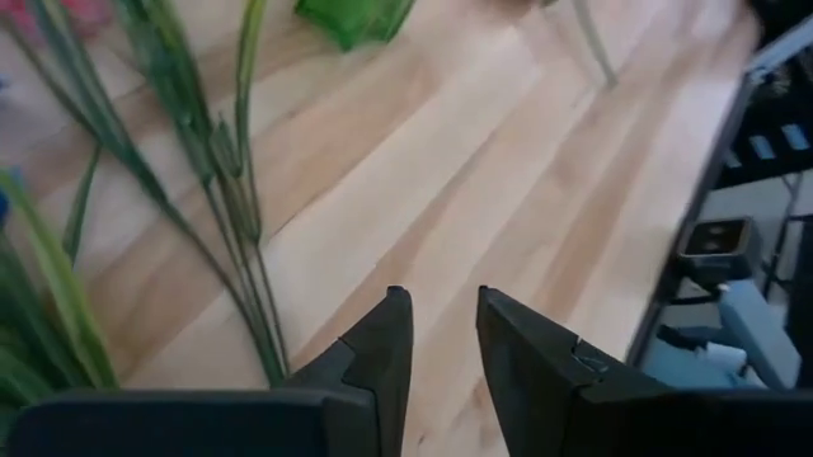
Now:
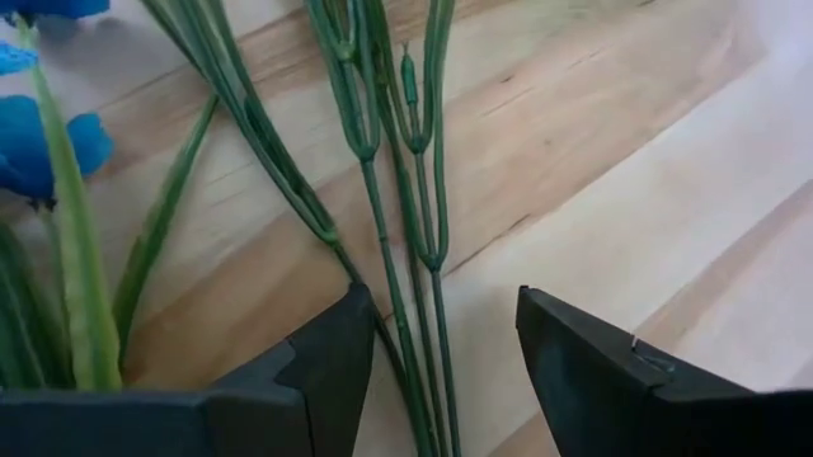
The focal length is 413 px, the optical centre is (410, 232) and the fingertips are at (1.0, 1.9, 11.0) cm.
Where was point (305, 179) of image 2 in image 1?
[167, 194]
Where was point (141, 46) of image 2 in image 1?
[33, 117]
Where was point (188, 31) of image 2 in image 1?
[83, 101]
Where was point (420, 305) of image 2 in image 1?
[249, 266]
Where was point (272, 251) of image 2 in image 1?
[157, 240]
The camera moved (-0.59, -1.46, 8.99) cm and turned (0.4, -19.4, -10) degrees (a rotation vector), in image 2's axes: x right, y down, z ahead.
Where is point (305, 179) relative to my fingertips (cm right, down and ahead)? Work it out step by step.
Match in image 1: (167, 194)
Lens distortion: small, but there's too little parallax to triangulate reliably
Depth ≈ 10.9 cm
Right of the camera = (x - centre x) * depth / focal length = (305 - 410) * 10.9 / 413 = -2.8 cm
Down from the camera = (y - centre y) * depth / focal length = (179 - 232) * 10.9 / 413 = -1.4 cm
From the fingertips = (right, down, depth) - fingertips = (-2.8, -1.4, 10.9) - (1.0, 1.9, 11.0) = (-3.8, -3.3, -0.1) cm
Between the fingers? no
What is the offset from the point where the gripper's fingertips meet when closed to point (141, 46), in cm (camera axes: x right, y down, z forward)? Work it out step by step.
Match in image 1: (33, 117)
Lens distortion: small
With the camera's turn undone = (33, 117) rotated by (-0.4, 19.4, 10) degrees = (253, 101)
Shift in x = 253 - 141 = 112 px
Pixels from centre = 253 - 410 = -157 px
Depth = (focal length * move right - pixels from centre * move ahead) / shift = (413 * (-0.59) - (-157) * 8.99) / 112 = (-243.67 - (-1411.43)) / 112 = 1167.76 / 112 = 10.4 cm
Right of the camera ≈ -6.9 cm
Down from the camera ≈ -4.8 cm
From the fingertips = (right, down, depth) - fingertips = (-6.9, -4.8, 10.4) - (1.0, 1.9, 11.0) = (-7.9, -6.7, -0.6) cm
Between the fingers? no
